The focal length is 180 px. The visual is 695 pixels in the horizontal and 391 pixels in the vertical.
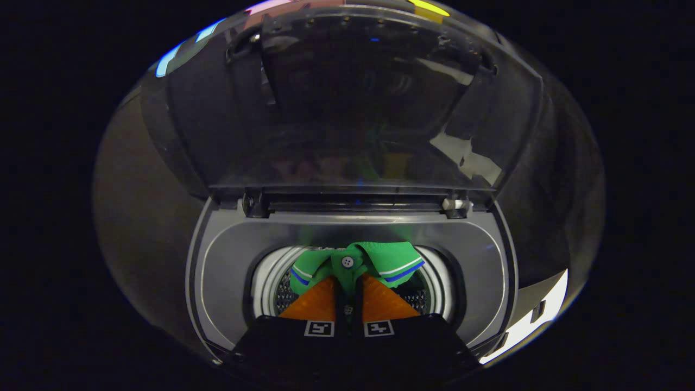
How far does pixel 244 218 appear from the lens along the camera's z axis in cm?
16.7

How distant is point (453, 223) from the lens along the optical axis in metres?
0.173

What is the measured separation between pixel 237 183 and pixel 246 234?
0.215 feet

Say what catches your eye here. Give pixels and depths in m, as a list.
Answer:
- washing machine [217,271]: 0.140 m
- green shirt [355,266]: 0.139 m

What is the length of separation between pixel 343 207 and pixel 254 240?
11.7 cm

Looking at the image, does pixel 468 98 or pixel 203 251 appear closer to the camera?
pixel 468 98

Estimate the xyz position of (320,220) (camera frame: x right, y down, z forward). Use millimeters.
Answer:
(-31, 20, 174)

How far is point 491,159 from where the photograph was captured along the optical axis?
0.453 feet

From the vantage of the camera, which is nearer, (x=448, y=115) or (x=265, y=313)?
(x=448, y=115)

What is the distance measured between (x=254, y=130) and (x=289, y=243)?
0.155m

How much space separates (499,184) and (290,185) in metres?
0.244

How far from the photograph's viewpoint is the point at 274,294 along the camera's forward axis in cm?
19.2

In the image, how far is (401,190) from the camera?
17.4 centimetres

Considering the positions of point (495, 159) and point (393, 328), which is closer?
point (393, 328)

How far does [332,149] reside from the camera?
136mm

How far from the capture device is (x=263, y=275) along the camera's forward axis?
20.1cm

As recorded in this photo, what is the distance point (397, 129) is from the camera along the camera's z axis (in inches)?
4.80

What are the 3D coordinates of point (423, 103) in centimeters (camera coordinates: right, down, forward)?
(5.3, -8.4, 10.3)
